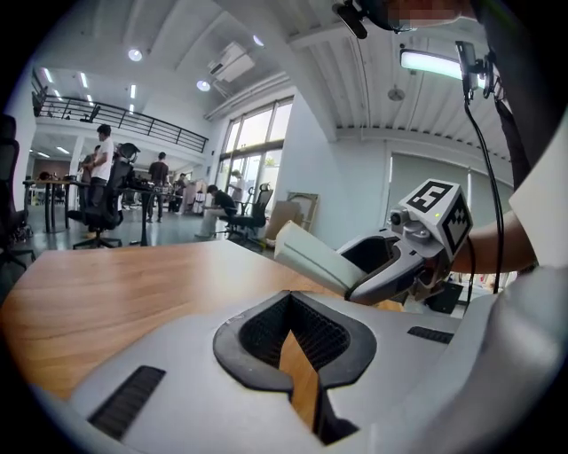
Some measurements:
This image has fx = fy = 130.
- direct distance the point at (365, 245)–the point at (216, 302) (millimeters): 361
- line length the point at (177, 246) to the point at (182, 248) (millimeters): 36
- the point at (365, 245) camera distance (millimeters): 194
